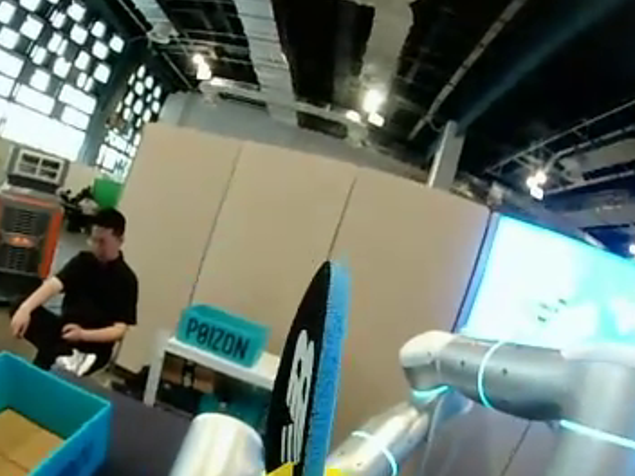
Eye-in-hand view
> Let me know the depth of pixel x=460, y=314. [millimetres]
I'd estimate 1991 millimetres.
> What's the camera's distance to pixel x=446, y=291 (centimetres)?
I'd say 203.8 centimetres.
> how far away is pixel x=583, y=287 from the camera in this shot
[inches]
It's roughly 58.5 inches from the lens.
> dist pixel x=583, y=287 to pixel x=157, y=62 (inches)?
Roughly 294.5 inches in a straight line.
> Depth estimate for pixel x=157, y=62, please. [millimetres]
Roughly 6400 millimetres.
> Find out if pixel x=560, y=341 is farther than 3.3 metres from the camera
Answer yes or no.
No.
